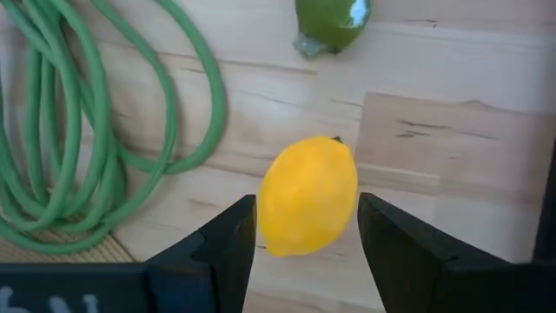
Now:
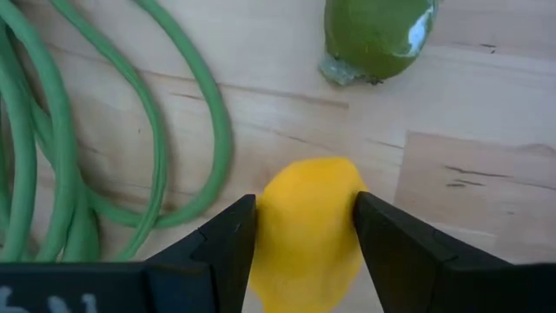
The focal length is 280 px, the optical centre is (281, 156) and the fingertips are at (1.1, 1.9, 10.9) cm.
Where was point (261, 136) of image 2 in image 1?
[249, 100]
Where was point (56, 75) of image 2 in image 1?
[97, 57]
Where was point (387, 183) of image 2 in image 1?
[350, 135]
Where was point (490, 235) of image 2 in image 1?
[436, 177]
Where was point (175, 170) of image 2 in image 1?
[183, 129]
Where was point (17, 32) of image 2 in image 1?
[73, 25]
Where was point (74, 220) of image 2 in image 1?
[107, 163]
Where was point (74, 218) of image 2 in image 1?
[107, 162]
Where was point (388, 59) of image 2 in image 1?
[338, 31]
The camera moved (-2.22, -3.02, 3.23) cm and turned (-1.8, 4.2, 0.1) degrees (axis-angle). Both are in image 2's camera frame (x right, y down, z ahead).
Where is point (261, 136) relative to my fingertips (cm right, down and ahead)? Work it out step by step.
In image 1: (249, 100)
Lens distortion: small
Without the rotation = (249, 100) rotated by (1.8, -4.2, -0.1) degrees = (228, 90)
Shift in y = 90 − 136 = -46 px
Pixels from centre = 90 − 156 = -66 px
Depth = (focal length × move down − pixels from centre × move ahead) / shift = (280 × (-3.02) − (-66) × 3.23) / (-46) = (-845.6 − (-213.18)) / (-46) = -632.42 / (-46) = 13.7 cm
Right of the camera = (x − centre x) × depth / focal length = (261 − 281) × 13.7 / 280 = -1.0 cm
Down from the camera = (y − centre y) × depth / focal length = (136 − 156) × 13.7 / 280 = -1.0 cm
Offset = (right, down, depth) − fingertips = (-1.0, -1.0, 13.7) − (1.1, 1.9, 10.9) = (-2.1, -2.9, 2.8) cm
Is that point where the fingertips would close? no
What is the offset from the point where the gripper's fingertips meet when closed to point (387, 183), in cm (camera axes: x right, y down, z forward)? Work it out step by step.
In image 1: (350, 135)
Lens distortion: small
Without the rotation = (350, 135) rotated by (1.8, -4.2, -0.1) degrees = (329, 126)
Shift in x = 329 − 387 = -58 px
Pixels from centre = 329 − 281 = 48 px
Depth = (focal length × move right − pixels from centre × move ahead) / shift = (280 × (-2.22) − 48 × 3.23) / (-58) = (-621.6 − 155.04) / (-58) = -776.64 / (-58) = 13.4 cm
Right of the camera = (x − centre x) × depth / focal length = (387 − 281) × 13.4 / 280 = 5.1 cm
Down from the camera = (y − centre y) × depth / focal length = (183 − 156) × 13.4 / 280 = 1.3 cm
Offset = (right, down, depth) − fingertips = (5.1, 1.3, 13.4) − (1.1, 1.9, 10.9) = (4.0, -0.6, 2.5) cm
Is that point where the fingertips would close? no
